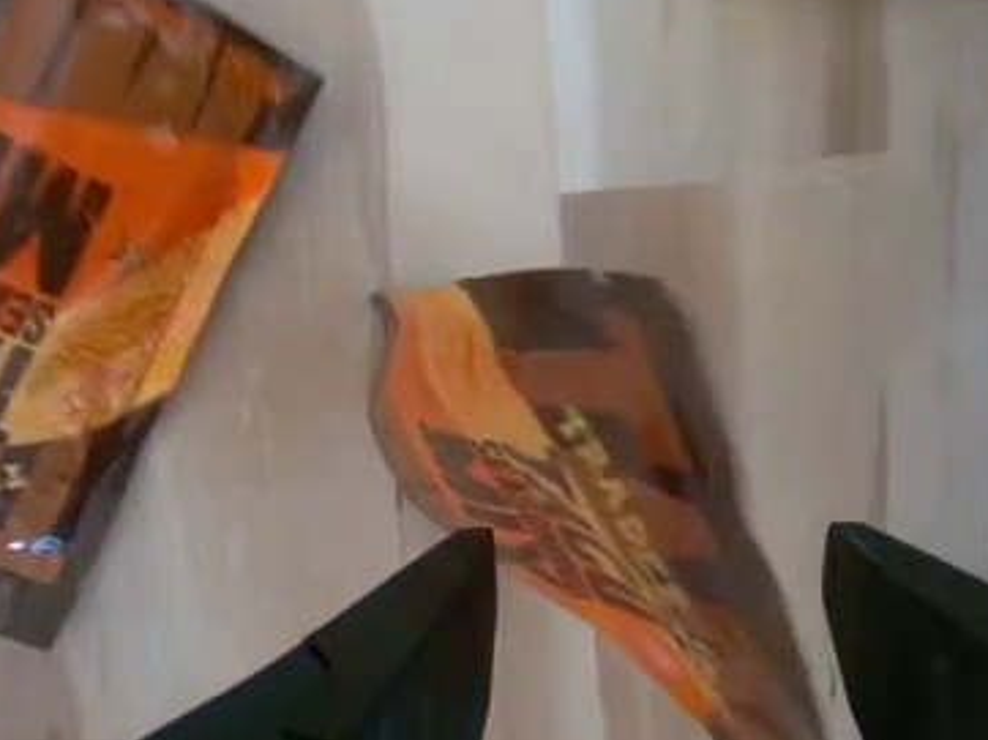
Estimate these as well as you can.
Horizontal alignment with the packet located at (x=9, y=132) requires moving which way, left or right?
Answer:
Confirmed: left.
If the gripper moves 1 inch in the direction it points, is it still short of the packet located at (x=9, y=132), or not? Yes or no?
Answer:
Yes
